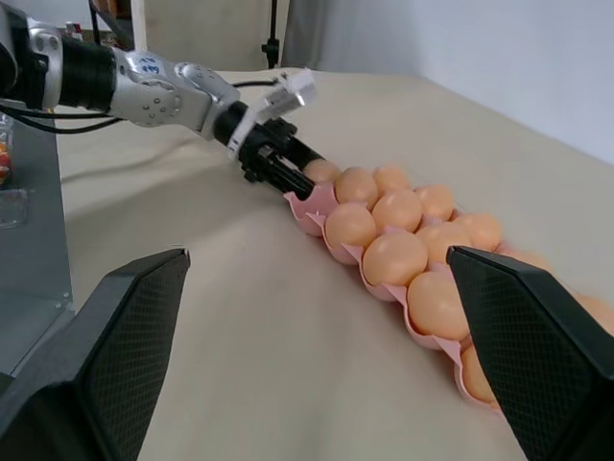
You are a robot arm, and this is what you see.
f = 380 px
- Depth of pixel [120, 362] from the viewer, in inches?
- 2.5 in.
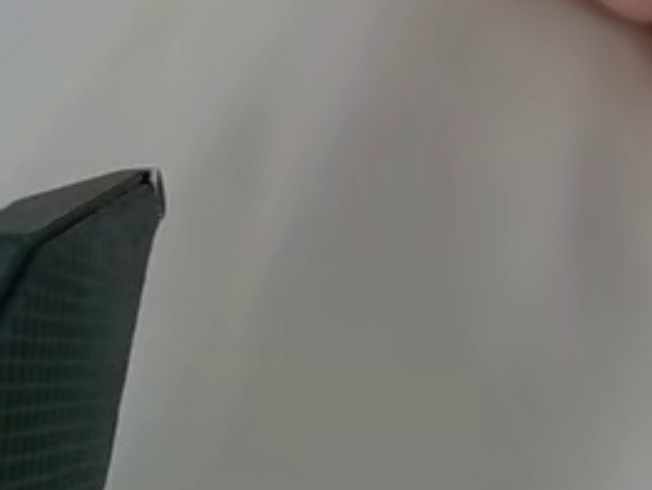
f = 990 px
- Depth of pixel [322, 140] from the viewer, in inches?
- 9.0 in.
